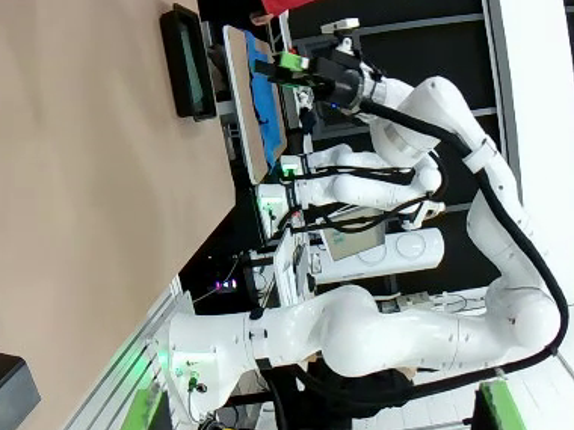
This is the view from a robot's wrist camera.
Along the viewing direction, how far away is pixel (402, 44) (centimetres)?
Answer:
Roughly 469.8 centimetres
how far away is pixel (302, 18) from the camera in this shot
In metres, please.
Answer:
Roughly 4.693 metres
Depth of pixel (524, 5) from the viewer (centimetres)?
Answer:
Roughly 429.2 centimetres
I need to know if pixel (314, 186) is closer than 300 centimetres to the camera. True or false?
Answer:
True
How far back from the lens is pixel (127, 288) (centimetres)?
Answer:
Roughly 56.3 centimetres
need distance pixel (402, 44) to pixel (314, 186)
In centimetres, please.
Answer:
Roughly 309.4 centimetres
